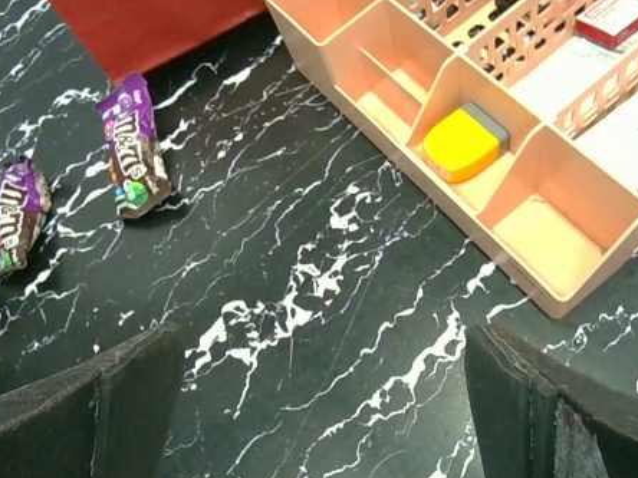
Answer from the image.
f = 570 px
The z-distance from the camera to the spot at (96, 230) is 52.4 cm.
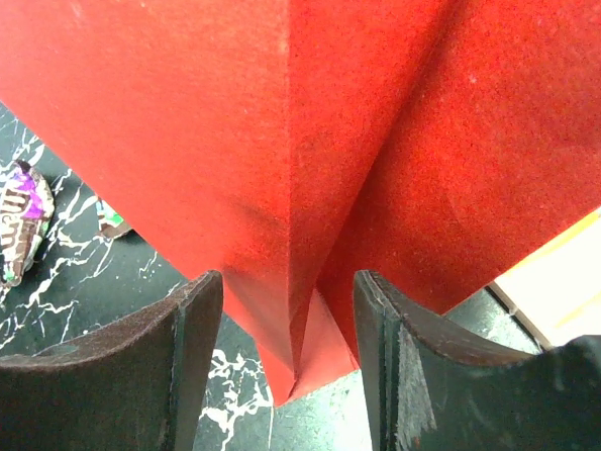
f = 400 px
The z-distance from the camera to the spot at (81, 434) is 5.7 cm.
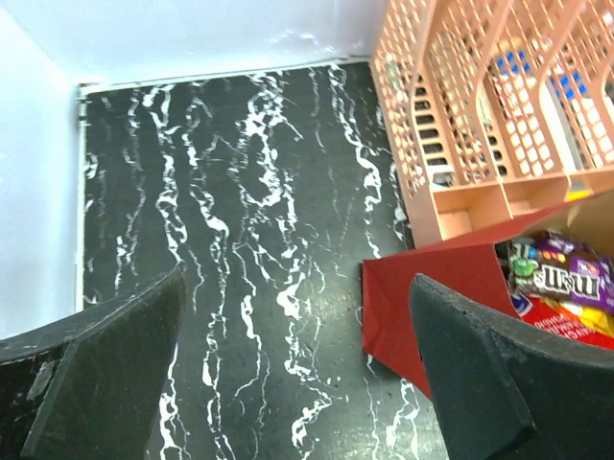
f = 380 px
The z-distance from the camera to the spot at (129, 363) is 10.2 cm.
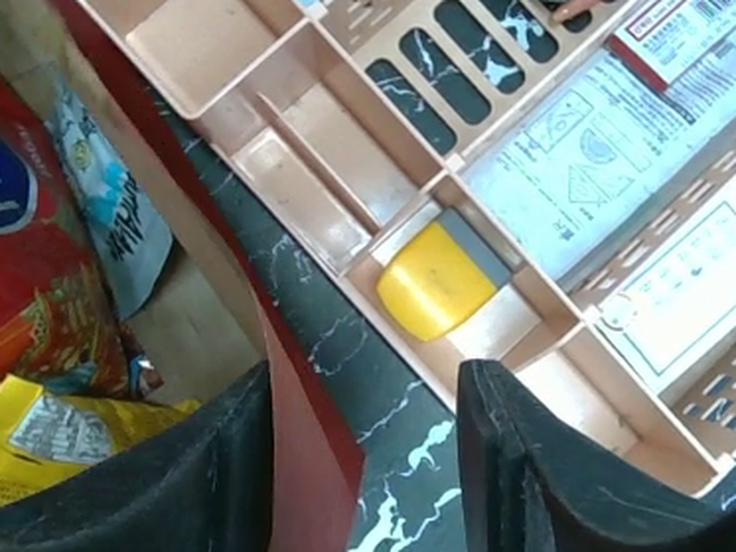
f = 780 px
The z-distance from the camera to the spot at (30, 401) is 28.5 cm.
